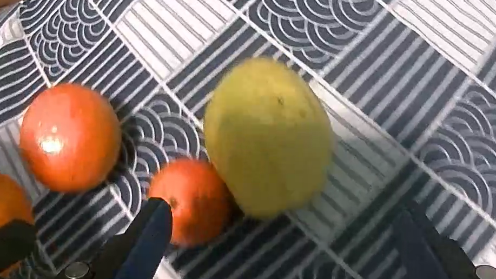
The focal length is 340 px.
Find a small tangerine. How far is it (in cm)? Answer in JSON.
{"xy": [194, 200], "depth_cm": 15.0}
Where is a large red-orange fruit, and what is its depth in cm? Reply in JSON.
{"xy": [70, 143], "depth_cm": 15.6}
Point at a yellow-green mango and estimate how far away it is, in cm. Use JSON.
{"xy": [268, 135], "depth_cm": 14.0}
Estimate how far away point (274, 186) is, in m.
0.141
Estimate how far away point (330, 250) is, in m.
0.168
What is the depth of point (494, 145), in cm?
17.5
